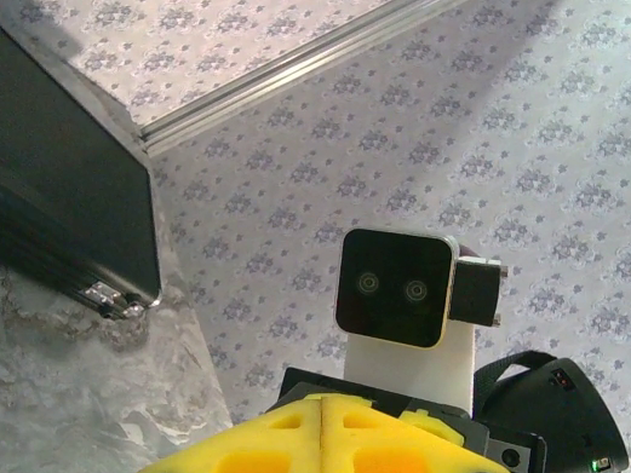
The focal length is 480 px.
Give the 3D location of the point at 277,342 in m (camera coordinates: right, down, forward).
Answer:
(-0.062, 0.174, 0.772)

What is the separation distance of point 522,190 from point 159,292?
0.56 m

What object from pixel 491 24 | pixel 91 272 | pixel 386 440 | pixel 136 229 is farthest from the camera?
pixel 491 24

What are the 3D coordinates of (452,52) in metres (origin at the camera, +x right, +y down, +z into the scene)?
(0.230, -0.310, 0.807)

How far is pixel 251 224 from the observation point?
0.83 m

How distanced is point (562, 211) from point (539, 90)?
0.20 meters

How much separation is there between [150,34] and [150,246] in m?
0.35

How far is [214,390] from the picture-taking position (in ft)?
2.19

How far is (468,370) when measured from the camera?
179 millimetres

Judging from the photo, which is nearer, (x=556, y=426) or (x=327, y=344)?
(x=556, y=426)

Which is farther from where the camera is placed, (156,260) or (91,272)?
(156,260)

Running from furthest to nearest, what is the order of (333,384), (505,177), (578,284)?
(505,177) → (578,284) → (333,384)

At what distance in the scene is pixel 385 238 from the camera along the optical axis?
18.0cm

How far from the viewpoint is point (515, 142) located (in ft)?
2.47

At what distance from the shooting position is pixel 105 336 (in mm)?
487

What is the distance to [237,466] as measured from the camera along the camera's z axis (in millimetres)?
70

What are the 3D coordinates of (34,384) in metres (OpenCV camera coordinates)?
(-0.228, 0.120, 0.376)

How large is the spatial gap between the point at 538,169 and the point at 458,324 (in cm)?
64.1

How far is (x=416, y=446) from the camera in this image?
0.07m

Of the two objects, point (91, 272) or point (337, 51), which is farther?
point (337, 51)

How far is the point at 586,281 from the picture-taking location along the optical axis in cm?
68.8

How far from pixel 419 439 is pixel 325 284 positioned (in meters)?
0.71

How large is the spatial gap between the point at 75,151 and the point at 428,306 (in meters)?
0.41
